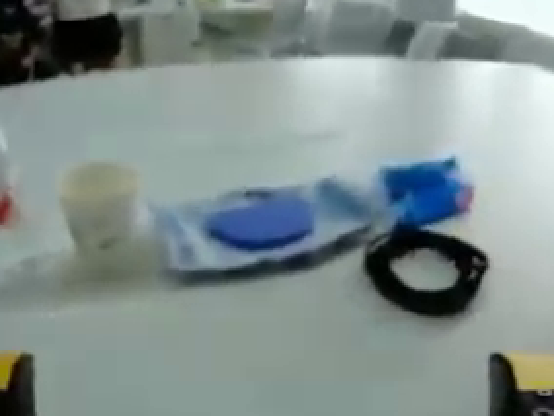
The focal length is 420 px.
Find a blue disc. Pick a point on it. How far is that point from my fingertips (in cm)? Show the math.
Where the fingertips would meet: pixel (250, 343), depth ≈ 12.4 cm
Blue disc: pixel (262, 223), depth ≈ 39.9 cm
Ahead = object depth - fingertip depth = 39.9 - 12.4 = 27.5 cm
Right of the fingertips ≈ 0.6 cm
Down from the fingertips ≈ -1.2 cm
Total distance = sqrt(ahead^2 + right^2 + down^2) = sqrt(27.5^2 + 0.6^2 + (-1.2)^2) = 27.5 cm
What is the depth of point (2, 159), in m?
0.28
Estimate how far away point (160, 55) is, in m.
3.04
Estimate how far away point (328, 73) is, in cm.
106.9
